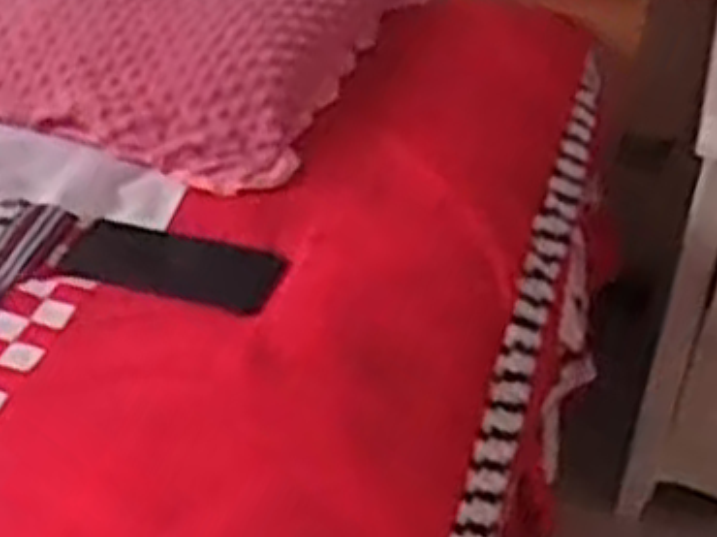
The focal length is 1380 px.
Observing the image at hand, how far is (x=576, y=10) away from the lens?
138.6 cm

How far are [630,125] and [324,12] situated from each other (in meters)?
0.40

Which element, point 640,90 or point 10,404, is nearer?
point 10,404

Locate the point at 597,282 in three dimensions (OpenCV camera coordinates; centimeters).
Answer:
(25.7, 1.5, 149.9)

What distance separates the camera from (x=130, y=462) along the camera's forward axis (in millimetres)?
892

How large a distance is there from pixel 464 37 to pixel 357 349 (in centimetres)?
45.8

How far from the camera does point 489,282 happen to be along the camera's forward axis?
1068 millimetres

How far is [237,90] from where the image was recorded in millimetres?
1180

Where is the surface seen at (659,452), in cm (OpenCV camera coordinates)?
(30.7, 18.8, 142.7)

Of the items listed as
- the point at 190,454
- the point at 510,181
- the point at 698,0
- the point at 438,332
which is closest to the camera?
the point at 190,454

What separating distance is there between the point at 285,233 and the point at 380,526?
0.28 meters

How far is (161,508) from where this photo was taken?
0.86 metres

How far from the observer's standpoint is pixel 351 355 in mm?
981

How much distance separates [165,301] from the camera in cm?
101.9

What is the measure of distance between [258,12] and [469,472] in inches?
19.37

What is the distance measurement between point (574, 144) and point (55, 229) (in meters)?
0.49

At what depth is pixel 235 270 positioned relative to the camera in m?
1.07

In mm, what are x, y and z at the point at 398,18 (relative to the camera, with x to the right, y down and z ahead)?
(37, -237, 1314)

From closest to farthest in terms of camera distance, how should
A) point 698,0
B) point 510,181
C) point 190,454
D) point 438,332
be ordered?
1. point 190,454
2. point 438,332
3. point 510,181
4. point 698,0

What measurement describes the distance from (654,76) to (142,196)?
592 mm

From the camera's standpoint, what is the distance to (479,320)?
103.7 centimetres

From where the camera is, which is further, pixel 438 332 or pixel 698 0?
pixel 698 0

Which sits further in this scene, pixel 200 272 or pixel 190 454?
pixel 200 272
